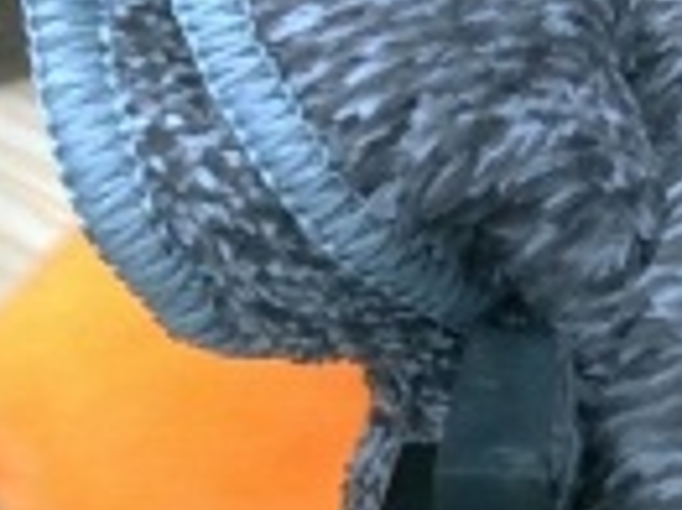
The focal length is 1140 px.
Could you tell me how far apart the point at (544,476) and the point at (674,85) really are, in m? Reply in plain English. The direct distance between the point at (544,476) and the point at (674,85) works out to 0.038 m.
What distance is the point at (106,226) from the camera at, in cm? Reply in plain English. Looking through the camera, the point at (106,226) is about 9.1 cm away.
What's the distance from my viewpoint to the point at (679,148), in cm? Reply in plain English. From the lens, the point at (679,148) is about 9.0 cm away.
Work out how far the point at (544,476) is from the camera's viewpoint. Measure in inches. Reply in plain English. From the lens, the point at (544,476) is about 2.8 in away.
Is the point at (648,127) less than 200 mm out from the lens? Yes.
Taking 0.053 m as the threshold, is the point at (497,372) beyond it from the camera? Yes.
